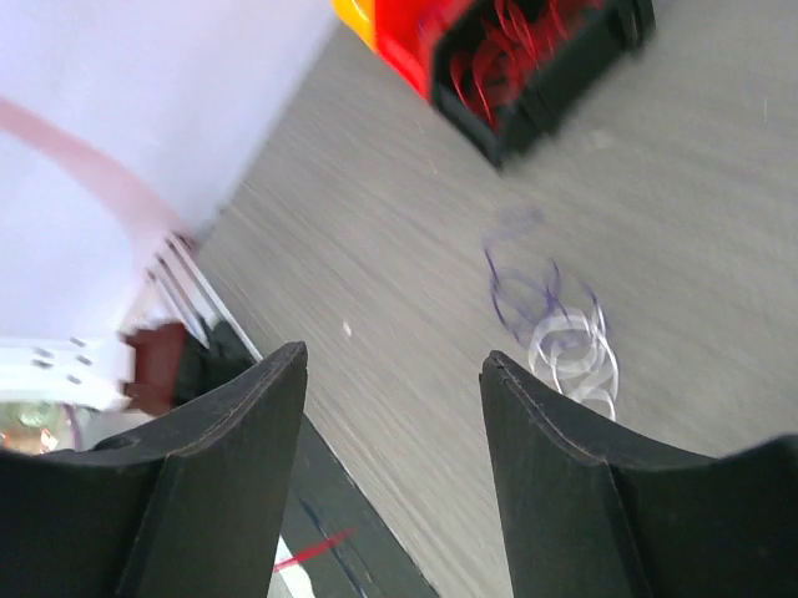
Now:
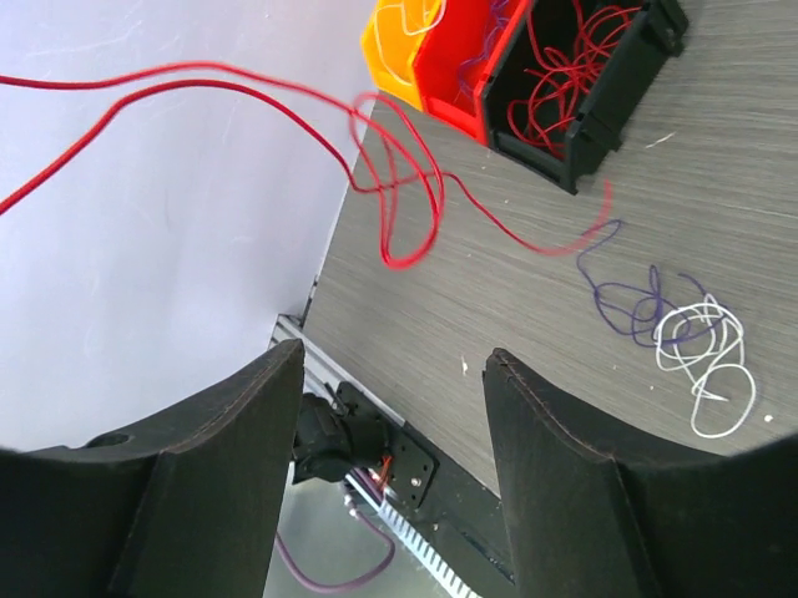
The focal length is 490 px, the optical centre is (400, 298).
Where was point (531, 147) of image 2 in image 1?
[471, 114]
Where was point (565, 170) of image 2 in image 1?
[496, 145]
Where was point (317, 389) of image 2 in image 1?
[192, 321]
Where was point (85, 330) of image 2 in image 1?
out of view
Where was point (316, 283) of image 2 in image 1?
[222, 211]
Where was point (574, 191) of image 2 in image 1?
[499, 169]
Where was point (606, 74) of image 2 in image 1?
[561, 52]
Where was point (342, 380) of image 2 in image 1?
[221, 319]
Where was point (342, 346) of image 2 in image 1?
[230, 282]
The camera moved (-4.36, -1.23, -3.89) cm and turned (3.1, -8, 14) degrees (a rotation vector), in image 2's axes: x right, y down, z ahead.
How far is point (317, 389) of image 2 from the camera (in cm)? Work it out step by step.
Match in image 1: (192, 321)
Lens distortion: small
With the camera's turn undone = (192, 321) rotated by (-3.1, 8, -14) degrees = (281, 385)
Parallax in x = 281 - 317 = -36 px
Pixels from centre = 281 - 400 = -119 px
Depth = (focal length * move right - pixels from centre * move ahead) / parallax = (490 * (-4.36) - (-119) * (-3.89)) / (-36) = (-2136.4 - 462.91) / (-36) = -2599.31 / (-36) = 72.2 cm
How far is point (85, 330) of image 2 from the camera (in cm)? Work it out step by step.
Match in image 1: out of view, so can't triangulate
Depth: about 65.3 cm
